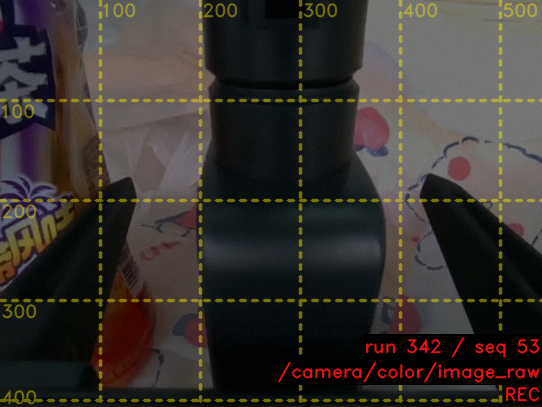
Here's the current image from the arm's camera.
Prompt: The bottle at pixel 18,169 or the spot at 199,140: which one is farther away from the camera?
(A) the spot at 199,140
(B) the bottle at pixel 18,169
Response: A

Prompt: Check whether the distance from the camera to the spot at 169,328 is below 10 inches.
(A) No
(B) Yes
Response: B

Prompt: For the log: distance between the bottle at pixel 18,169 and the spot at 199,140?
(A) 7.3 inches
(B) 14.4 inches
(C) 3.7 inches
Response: A

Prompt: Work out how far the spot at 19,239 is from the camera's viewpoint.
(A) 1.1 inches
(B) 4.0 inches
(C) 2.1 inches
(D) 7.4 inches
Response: B

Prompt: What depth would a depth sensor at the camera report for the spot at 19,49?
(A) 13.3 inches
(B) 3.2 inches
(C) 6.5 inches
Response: B

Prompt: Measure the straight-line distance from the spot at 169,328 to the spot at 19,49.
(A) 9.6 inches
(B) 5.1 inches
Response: B

